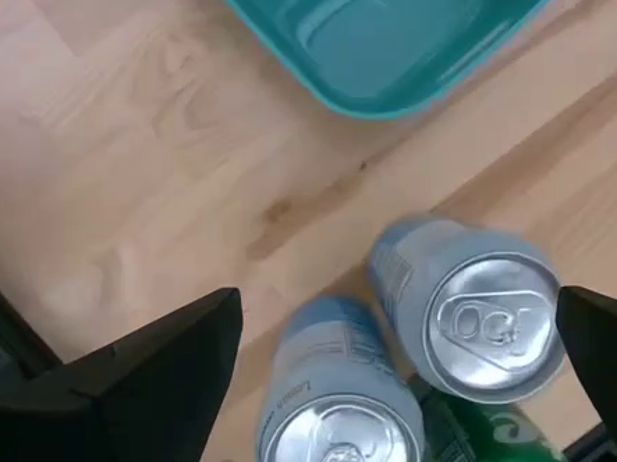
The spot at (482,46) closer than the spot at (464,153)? yes
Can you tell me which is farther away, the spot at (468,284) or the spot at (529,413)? the spot at (529,413)
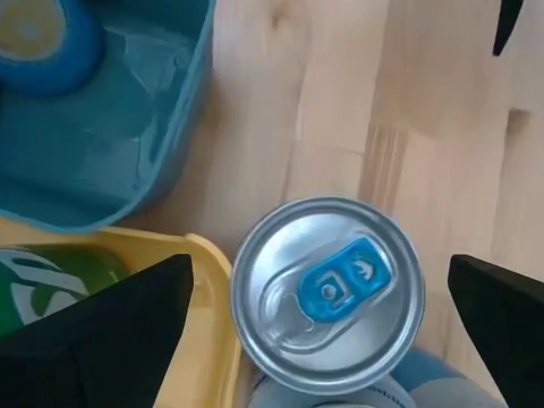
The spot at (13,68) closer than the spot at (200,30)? yes
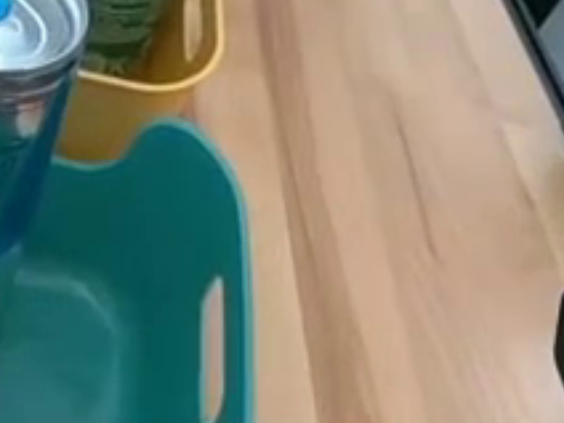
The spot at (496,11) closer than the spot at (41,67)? no
